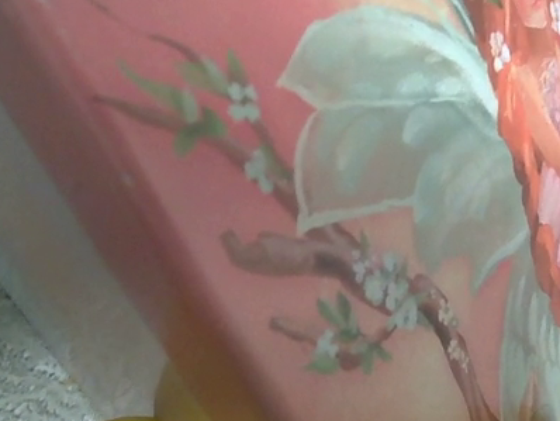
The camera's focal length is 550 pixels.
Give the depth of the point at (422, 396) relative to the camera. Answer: 0.07 metres
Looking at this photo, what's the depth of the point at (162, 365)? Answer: 0.07 metres
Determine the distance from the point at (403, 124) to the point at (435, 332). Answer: 0.03 metres
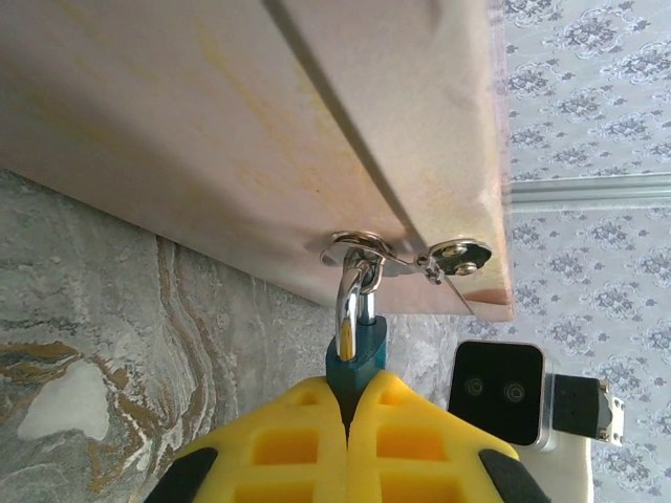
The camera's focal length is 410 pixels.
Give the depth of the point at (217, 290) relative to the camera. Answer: 0.14 metres
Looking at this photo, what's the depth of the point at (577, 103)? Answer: 0.55 metres
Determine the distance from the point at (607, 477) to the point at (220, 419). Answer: 0.63 metres
